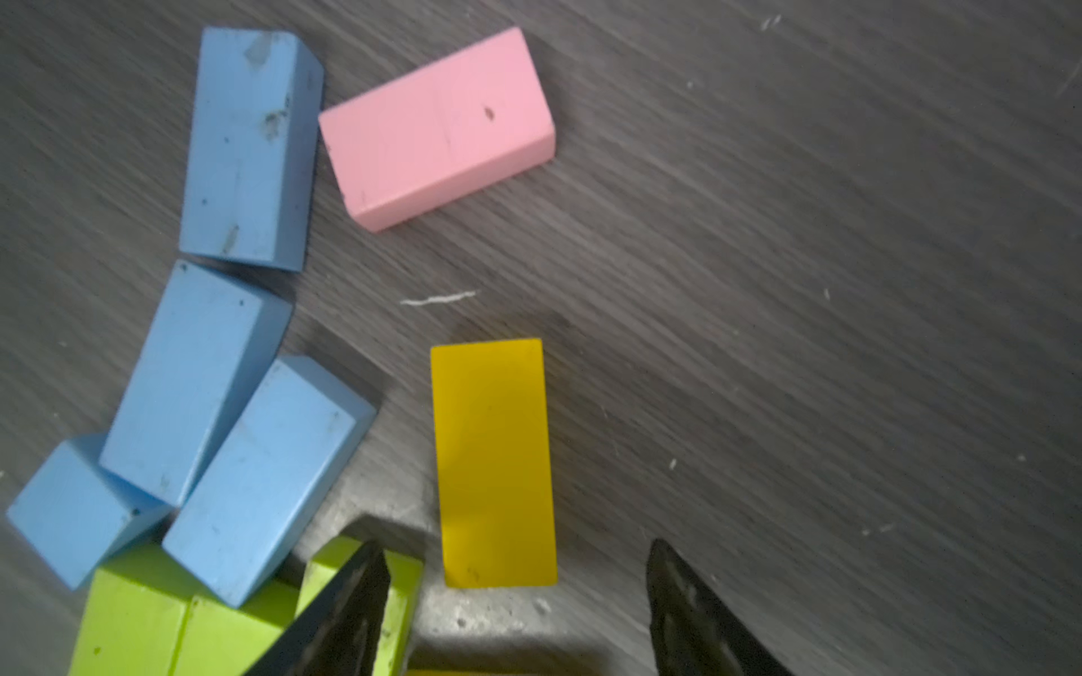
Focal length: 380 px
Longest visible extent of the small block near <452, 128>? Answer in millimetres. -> 59 mm
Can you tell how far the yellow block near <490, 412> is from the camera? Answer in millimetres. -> 91 mm
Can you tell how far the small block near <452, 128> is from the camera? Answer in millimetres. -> 101 mm
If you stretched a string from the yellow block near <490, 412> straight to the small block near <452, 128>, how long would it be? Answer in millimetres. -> 70 mm
